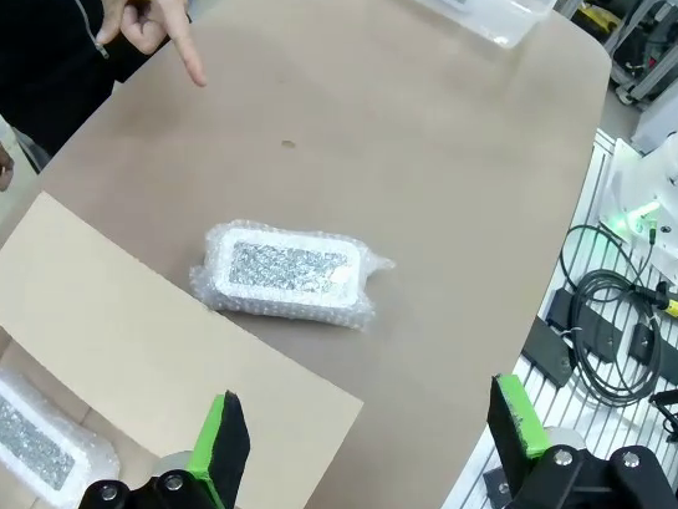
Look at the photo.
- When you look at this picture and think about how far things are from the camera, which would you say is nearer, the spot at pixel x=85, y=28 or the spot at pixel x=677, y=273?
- the spot at pixel x=85, y=28
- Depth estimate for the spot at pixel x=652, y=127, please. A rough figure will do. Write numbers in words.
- one thousand four hundred fifty-six millimetres
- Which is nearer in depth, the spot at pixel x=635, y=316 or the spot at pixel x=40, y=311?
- the spot at pixel x=40, y=311
